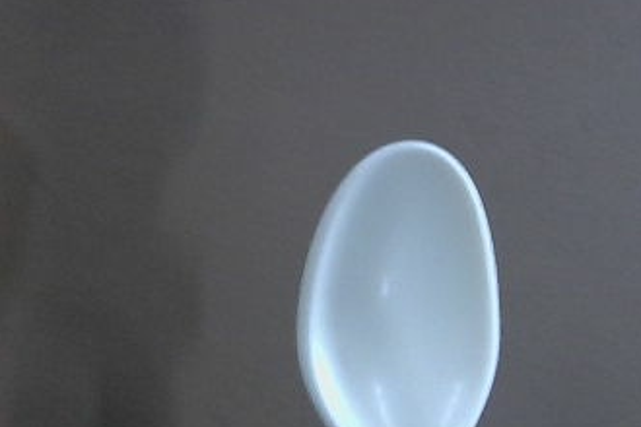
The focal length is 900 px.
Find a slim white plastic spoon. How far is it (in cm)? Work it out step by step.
Location: (399, 317)
Edge pixels: (303, 375), (492, 375)
Size in the image = 492 - 303 = 189 px
True size ≈ 3.3 cm
Distance from the camera = focal length × true size / size in the image = 900 × 3.3 / 189 = 15.7 cm
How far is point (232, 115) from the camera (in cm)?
22.3
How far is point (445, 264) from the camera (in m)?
0.161
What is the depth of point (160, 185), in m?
0.218
